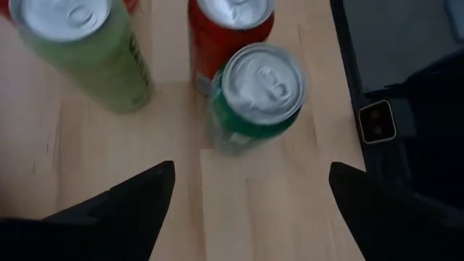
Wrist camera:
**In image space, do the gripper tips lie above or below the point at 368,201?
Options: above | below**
above

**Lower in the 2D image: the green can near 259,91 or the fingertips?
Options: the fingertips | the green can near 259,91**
the fingertips

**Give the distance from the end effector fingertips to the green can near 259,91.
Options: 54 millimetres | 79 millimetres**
54 millimetres

